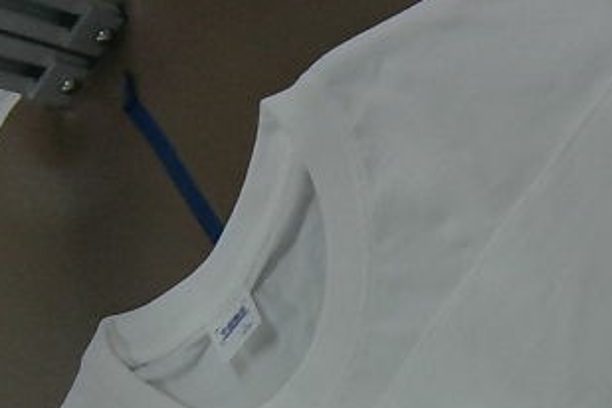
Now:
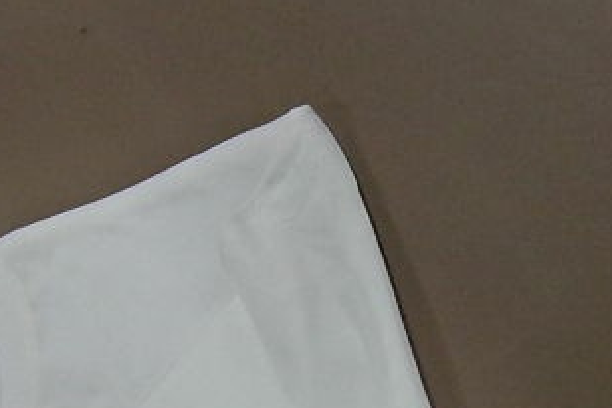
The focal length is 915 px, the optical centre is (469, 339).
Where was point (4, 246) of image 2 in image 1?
[322, 69]
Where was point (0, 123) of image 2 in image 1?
out of view
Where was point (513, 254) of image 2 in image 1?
out of view
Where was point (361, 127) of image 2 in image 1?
out of view
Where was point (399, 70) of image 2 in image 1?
out of view
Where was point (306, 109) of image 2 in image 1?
out of view
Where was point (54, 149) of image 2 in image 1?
out of view
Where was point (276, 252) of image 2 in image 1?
out of view
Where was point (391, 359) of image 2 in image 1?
out of view
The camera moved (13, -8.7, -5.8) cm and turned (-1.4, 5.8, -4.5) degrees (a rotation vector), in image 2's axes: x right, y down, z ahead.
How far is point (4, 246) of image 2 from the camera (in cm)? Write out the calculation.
Same point in image 1: (322, 69)
Lens distortion: small
With the camera's turn undone = (322, 69) rotated by (1.4, -5.8, 4.5) degrees = (247, 24)
Shift in x = 247 − 4 = 243 px
Pixels from centre = 247 − 469 = -222 px
Depth = (focal length × move right − pixels from centre × move ahead) ÷ shift = (915 × 13 − (-222) × (-5.8)) ÷ 243 = (11895 − 1287.6) ÷ 243 = 10607.4 ÷ 243 = 43.7 cm
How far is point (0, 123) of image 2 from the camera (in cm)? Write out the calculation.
Same point in image 1: out of view, so can't triangulate
Depth by eye ≈ 44.9 cm
